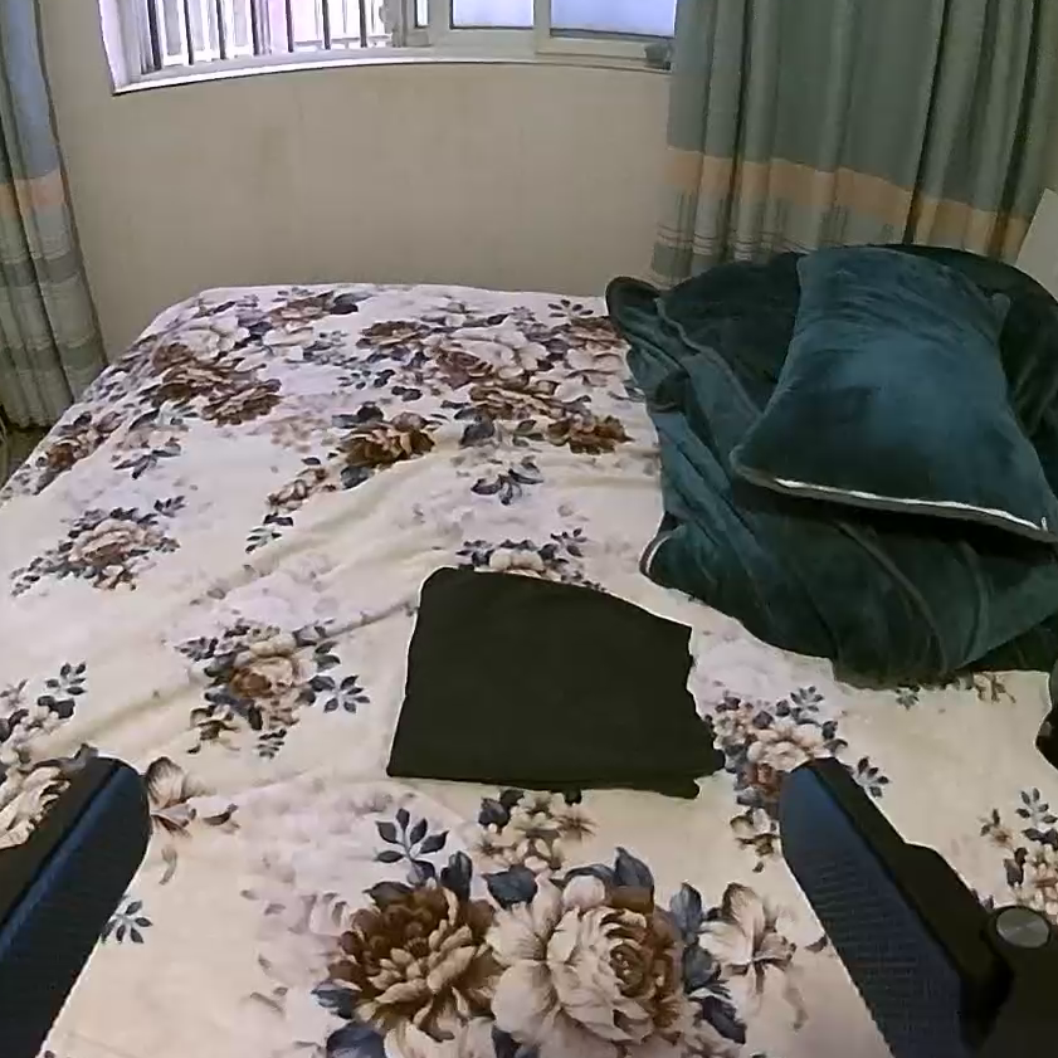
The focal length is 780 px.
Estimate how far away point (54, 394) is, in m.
2.007
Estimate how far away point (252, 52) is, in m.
1.675
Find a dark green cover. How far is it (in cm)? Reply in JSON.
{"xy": [896, 598], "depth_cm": 74.9}
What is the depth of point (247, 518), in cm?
103.1
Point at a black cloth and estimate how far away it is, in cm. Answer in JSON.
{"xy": [532, 683], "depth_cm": 80.7}
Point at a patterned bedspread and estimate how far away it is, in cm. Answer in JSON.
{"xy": [435, 1047], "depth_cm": 52.0}
